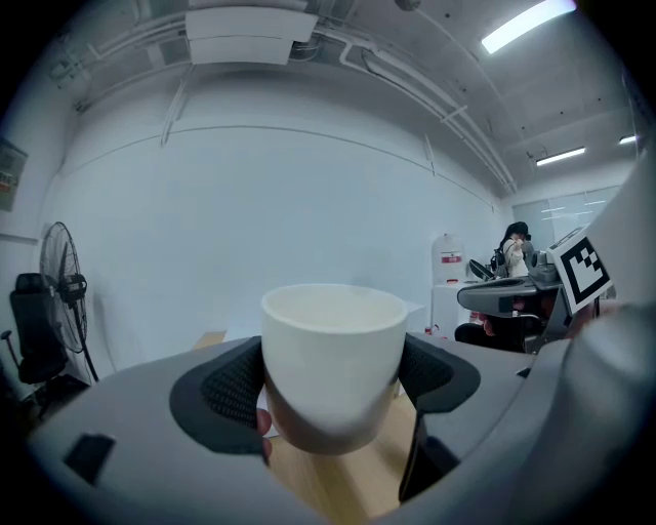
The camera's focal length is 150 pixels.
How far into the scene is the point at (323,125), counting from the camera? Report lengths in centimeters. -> Approximately 100.3 centimeters.
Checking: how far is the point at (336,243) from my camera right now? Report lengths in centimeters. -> 102.3 centimeters.
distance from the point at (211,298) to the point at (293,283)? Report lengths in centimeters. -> Estimated: 49.1 centimeters.
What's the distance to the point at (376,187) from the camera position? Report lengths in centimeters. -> About 115.4 centimeters from the camera.
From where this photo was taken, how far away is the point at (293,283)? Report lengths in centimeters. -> It's 91.7 centimeters away.
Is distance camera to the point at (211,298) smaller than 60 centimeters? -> no
